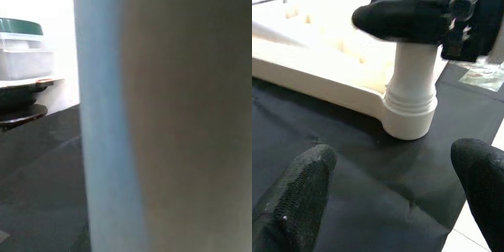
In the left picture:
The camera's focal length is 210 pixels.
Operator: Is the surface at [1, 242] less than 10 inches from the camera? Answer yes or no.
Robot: yes
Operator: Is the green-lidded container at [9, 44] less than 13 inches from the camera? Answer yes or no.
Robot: no
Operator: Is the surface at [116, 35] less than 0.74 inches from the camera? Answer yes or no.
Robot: no
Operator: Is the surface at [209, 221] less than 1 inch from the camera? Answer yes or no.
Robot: no
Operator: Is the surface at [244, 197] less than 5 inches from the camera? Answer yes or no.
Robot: yes
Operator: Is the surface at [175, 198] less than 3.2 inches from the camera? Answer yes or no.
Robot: yes
